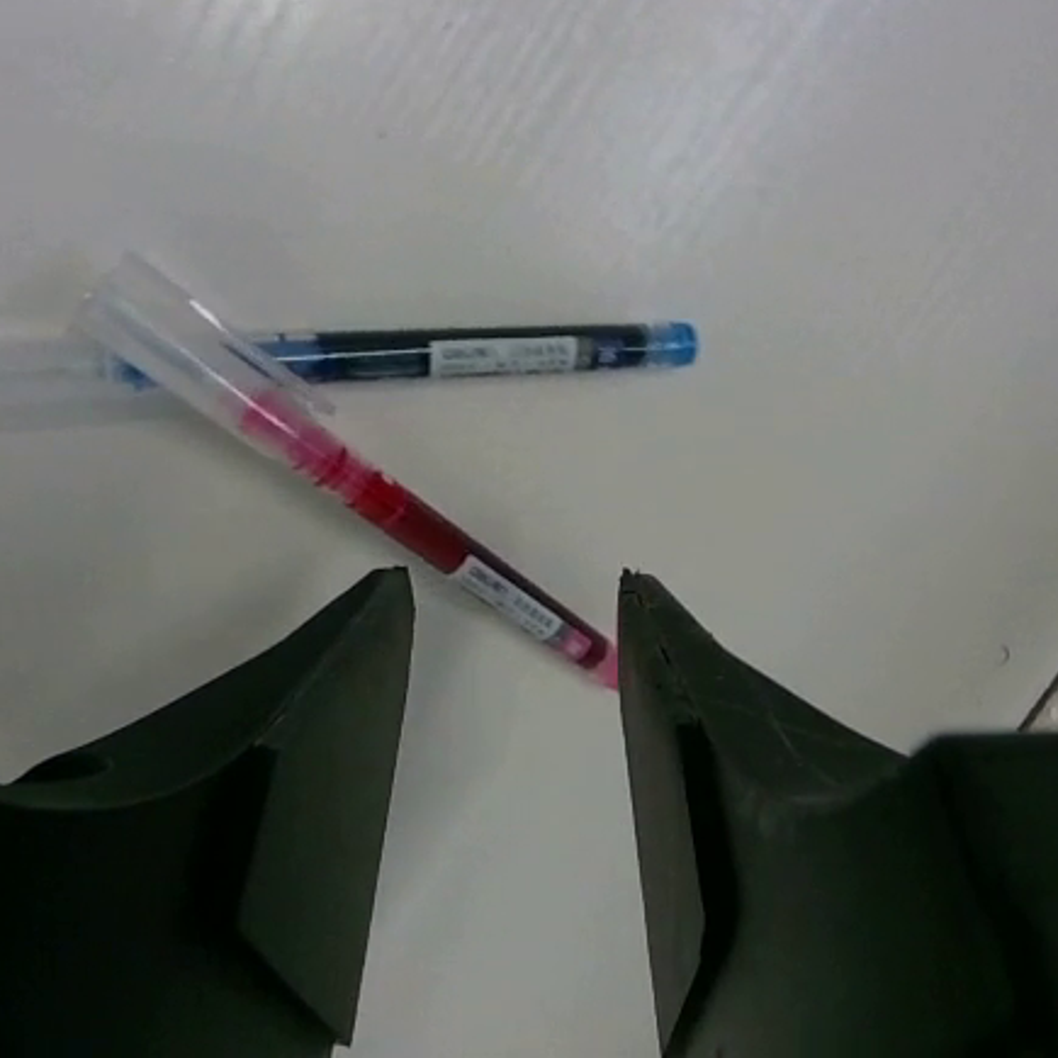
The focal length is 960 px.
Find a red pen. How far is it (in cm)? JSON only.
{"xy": [142, 317], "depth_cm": 16.5}
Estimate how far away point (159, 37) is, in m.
0.154
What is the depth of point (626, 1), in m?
0.179
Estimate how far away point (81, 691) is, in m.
0.183
